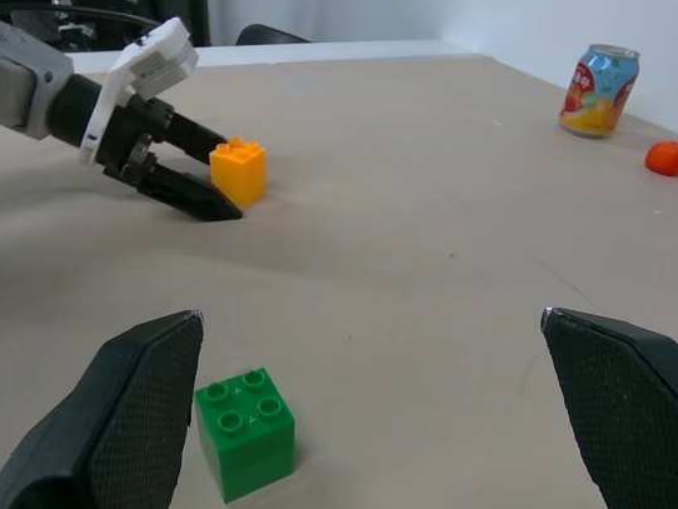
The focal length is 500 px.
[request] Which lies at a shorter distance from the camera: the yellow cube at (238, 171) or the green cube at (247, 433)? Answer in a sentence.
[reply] The green cube is closer to the camera.
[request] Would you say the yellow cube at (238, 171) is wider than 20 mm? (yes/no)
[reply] Yes
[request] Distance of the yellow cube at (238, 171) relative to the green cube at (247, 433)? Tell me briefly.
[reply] Roughly 221 mm.
